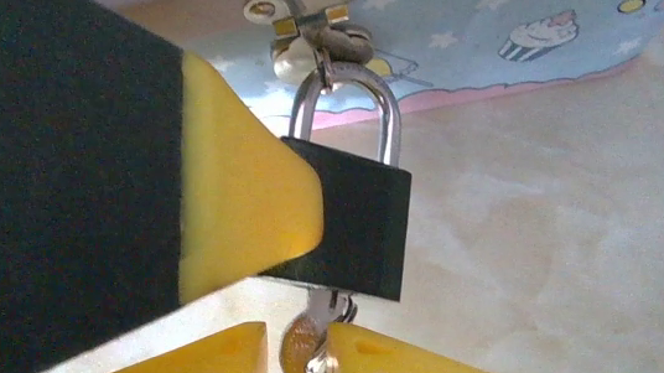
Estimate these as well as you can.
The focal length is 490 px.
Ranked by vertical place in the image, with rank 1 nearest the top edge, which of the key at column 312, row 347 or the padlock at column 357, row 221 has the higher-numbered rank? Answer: The key
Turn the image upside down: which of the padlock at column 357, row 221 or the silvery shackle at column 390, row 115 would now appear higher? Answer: The padlock
